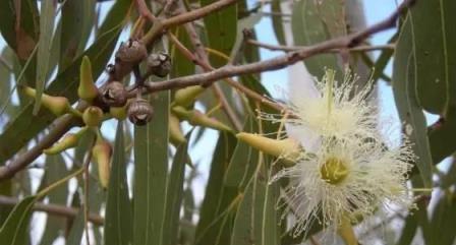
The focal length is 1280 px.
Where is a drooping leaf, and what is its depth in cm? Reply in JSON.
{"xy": [410, 103], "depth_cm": 31.8}
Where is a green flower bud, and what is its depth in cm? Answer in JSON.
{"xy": [273, 145], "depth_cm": 29.5}
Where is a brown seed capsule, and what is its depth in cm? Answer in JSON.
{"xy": [131, 51], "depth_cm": 29.2}
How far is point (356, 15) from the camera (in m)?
0.45
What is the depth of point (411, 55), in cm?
32.2
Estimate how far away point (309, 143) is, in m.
0.31
